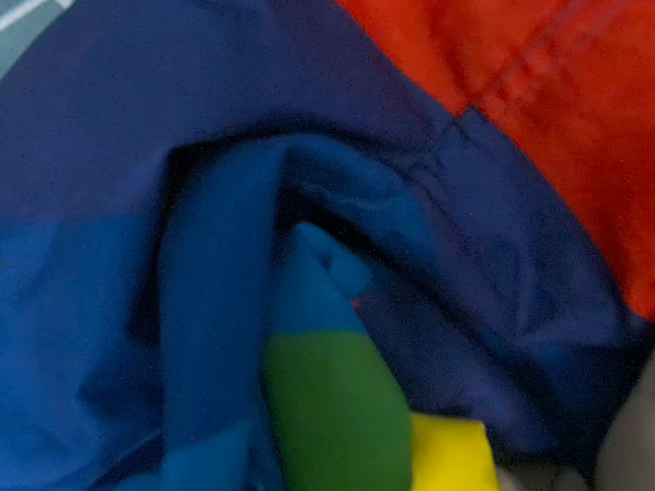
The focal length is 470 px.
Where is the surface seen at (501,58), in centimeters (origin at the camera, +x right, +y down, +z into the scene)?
(4.1, -4.2, 12.5)

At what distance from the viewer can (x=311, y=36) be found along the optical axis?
0.114m

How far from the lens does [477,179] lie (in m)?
0.133

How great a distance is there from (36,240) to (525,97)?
0.121 metres

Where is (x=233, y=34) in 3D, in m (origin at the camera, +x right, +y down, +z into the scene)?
(-0.021, -0.043, 0.107)

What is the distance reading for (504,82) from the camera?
0.127 metres

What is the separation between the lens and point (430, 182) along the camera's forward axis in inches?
5.13

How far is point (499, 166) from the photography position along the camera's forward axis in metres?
0.133

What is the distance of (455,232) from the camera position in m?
0.132

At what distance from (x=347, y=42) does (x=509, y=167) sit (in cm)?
5.2

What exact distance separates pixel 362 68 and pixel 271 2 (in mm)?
26

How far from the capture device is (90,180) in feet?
0.326

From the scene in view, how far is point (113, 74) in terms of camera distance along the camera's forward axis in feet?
0.338

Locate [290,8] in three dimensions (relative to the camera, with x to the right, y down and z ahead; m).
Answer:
(-0.009, -0.050, 0.112)

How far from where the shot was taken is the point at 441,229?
0.129 m

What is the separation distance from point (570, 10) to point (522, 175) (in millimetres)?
36
